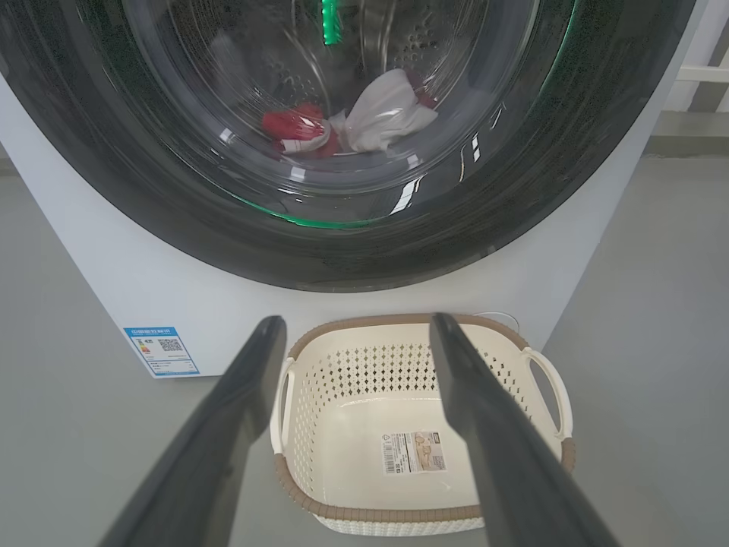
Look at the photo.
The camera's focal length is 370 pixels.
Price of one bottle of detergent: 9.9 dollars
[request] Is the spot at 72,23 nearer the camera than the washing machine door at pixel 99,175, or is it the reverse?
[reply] Closer: the spot at 72,23
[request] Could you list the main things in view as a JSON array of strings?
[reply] ["washing machine", "red and white fabric", "basket", "blue and white label", "gripper fingers", "floor"]
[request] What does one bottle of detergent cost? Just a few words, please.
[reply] 9.9 dollars
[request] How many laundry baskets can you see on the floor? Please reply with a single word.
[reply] One
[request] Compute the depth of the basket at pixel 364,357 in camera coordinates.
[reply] Estimated at 52.0 centimeters.
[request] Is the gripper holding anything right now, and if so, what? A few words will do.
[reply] Nothing, it's empty.
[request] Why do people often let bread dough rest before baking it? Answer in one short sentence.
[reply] Resting gives the yeast time to make gas so the dough rises.
